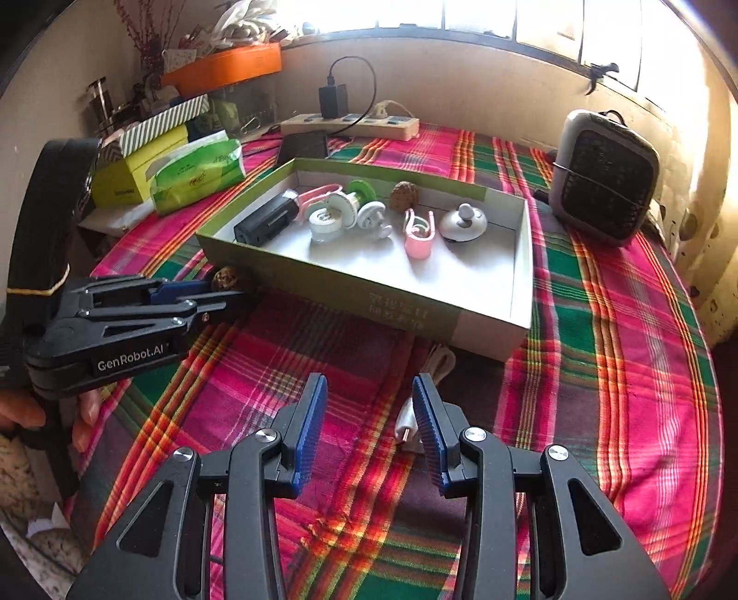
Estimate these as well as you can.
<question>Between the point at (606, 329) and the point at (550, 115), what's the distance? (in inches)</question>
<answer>It's about 19.0 in.</answer>
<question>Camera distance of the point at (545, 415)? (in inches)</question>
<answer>Estimated at 5.2 in.</answer>
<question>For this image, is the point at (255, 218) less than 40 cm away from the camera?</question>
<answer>yes</answer>
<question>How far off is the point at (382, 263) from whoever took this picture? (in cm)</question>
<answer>Roughly 20.8 cm from the viewpoint.</answer>
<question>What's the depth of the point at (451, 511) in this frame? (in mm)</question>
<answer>The point at (451, 511) sits about 105 mm away.</answer>
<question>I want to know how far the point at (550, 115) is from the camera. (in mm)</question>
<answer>Roughly 371 mm.</answer>
